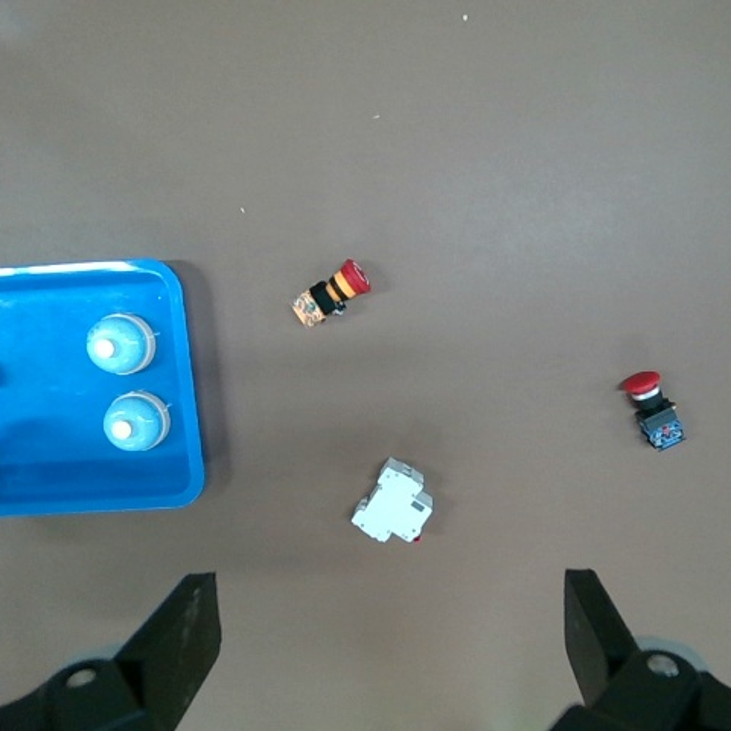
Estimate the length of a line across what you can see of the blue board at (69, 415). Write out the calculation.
Physical size ≈ 25.8 cm
Edges: (62, 265), (74, 512)
Apparent size = √((74 − 62)² + (512 − 265)²) = 247 px
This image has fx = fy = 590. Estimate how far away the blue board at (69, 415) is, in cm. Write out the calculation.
Distance = focal length × physical size / apparent size = 590 × 25.8 / 247 = 61.6 cm
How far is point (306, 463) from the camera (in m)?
0.652
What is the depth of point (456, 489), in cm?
65.4
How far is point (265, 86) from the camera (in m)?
0.590
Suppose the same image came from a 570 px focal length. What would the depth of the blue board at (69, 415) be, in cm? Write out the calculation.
Distance = focal length × physical size / apparent size = 570 × 25.8 / 247 = 59.5 cm
